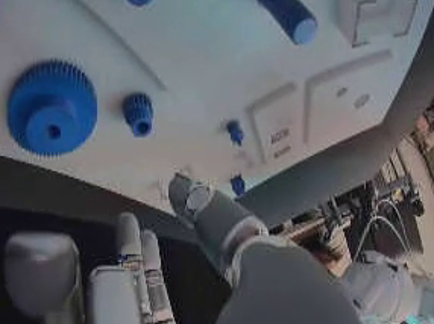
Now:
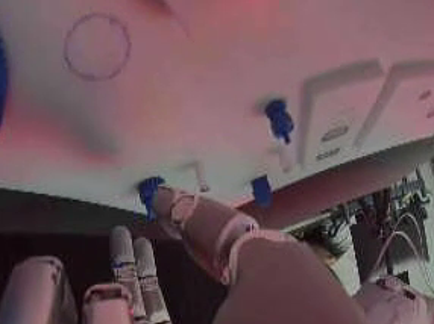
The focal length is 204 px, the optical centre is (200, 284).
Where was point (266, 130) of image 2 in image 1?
[230, 141]
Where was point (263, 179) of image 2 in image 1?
[238, 178]
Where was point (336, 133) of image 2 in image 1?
[280, 135]
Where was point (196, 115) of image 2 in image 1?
[184, 136]
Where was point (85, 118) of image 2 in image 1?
[126, 139]
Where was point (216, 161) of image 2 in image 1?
[200, 165]
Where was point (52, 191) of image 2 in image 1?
[98, 183]
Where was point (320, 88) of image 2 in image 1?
[257, 109]
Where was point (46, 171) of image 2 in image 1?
[98, 169]
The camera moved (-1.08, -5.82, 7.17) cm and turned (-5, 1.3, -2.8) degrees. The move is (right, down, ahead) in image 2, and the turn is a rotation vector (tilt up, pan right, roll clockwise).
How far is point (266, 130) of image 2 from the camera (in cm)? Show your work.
In image 1: (230, 141)
Lens distortion: too large to triangulate
Depth by eye ≈ 12.7 cm
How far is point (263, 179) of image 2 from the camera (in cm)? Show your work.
In image 1: (238, 178)
Lens distortion: too large to triangulate
Depth by eye ≈ 20.1 cm
